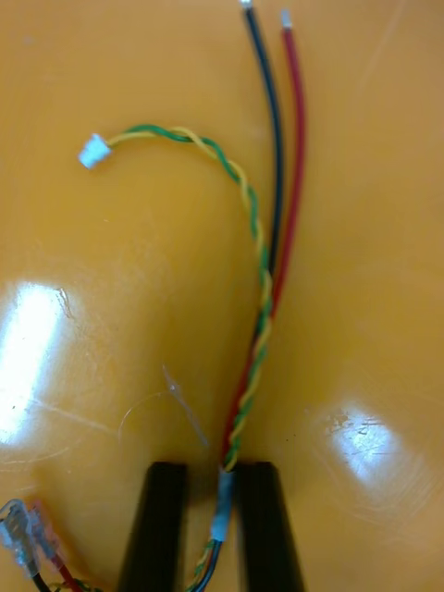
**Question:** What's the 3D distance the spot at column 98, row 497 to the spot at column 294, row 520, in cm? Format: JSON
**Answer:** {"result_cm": 5.6}

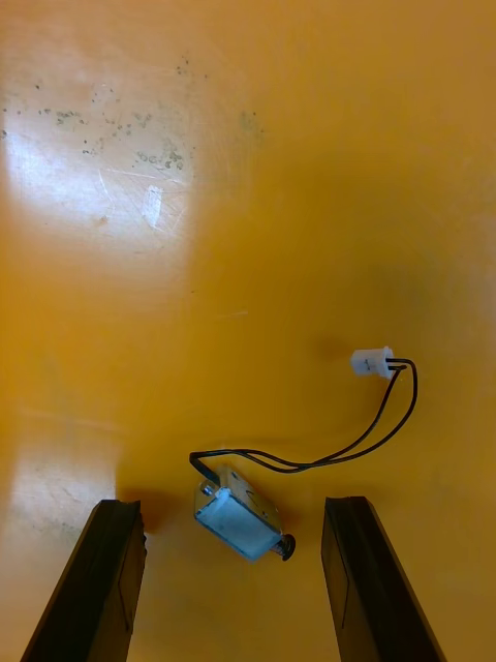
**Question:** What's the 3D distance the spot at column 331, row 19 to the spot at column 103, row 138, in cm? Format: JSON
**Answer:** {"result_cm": 5.4}

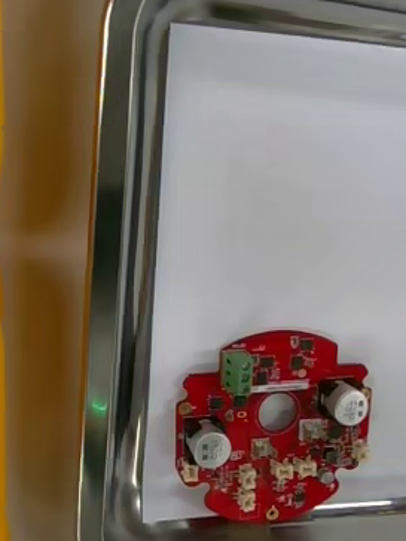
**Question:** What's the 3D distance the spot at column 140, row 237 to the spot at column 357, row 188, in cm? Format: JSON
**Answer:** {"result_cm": 9.3}

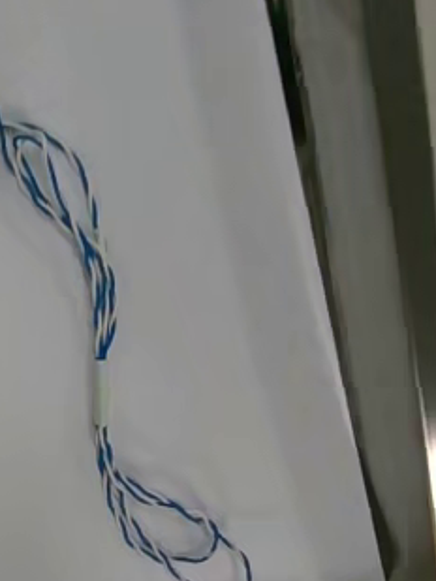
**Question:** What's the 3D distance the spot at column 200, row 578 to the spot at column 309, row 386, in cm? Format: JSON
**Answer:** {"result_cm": 7.2}

